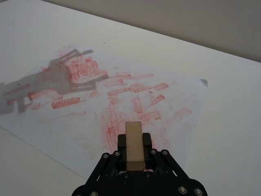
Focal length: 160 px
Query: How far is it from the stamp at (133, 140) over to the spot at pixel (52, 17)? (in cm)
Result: approx. 39.8 centimetres
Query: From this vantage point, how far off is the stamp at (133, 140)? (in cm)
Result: approx. 15.7 centimetres
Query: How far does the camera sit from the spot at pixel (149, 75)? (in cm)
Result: approx. 26.9 centimetres
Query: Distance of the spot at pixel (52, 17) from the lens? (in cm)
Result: approx. 39.8 centimetres
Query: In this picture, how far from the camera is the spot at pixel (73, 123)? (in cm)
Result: approx. 22.6 centimetres
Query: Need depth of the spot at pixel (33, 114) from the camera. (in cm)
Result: approx. 23.9 centimetres
